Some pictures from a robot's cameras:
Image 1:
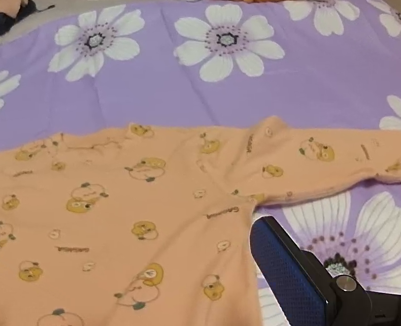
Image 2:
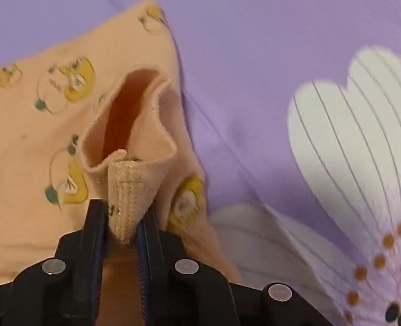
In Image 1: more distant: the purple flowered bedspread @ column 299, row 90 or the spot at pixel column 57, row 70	the spot at pixel column 57, row 70
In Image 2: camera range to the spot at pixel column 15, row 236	130 millimetres
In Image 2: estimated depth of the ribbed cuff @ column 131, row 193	105 millimetres
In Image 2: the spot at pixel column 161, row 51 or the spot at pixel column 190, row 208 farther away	the spot at pixel column 161, row 51
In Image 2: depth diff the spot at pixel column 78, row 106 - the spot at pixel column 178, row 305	91 millimetres
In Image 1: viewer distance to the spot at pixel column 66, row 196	325 millimetres
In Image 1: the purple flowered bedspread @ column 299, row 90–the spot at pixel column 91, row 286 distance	426 millimetres
